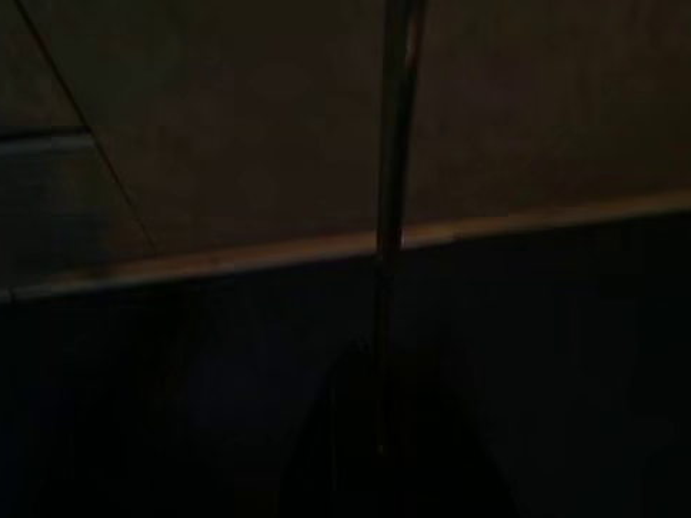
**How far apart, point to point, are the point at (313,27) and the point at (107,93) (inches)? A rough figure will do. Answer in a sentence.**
A string stretched from the point at (313,27) to the point at (107,93) would measure 6 inches.

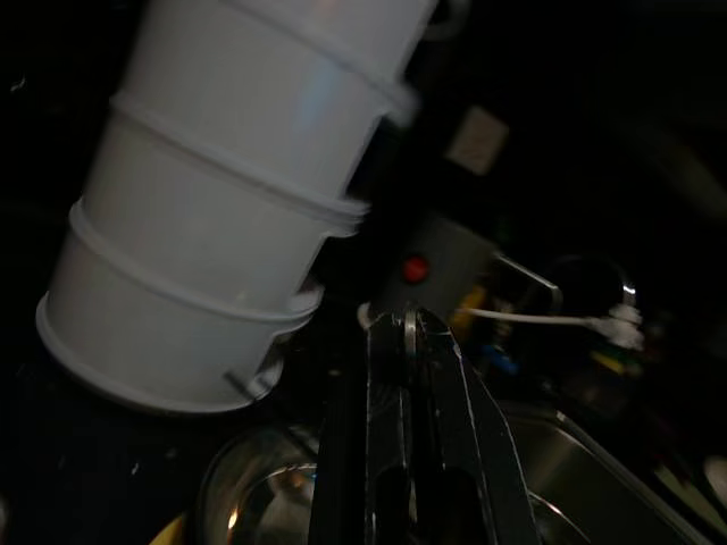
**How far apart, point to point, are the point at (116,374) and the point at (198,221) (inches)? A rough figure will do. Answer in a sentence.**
A string stretched from the point at (116,374) to the point at (198,221) would measure 5 inches.

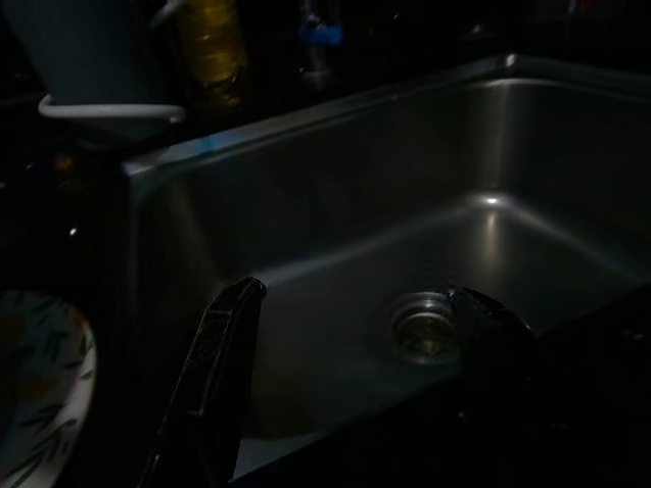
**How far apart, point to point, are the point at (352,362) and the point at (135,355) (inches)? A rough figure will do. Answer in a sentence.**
A string stretched from the point at (352,362) to the point at (135,355) would measure 11 inches.

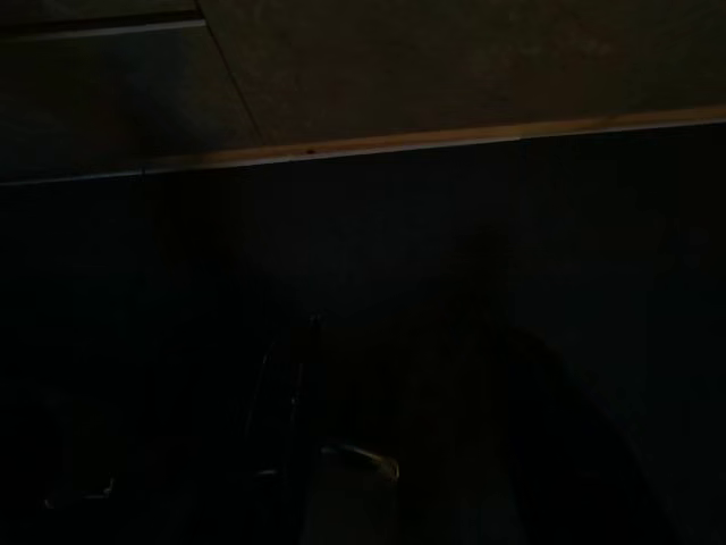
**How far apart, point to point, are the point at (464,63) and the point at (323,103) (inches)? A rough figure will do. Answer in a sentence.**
A string stretched from the point at (464,63) to the point at (323,103) would measure 6 inches.

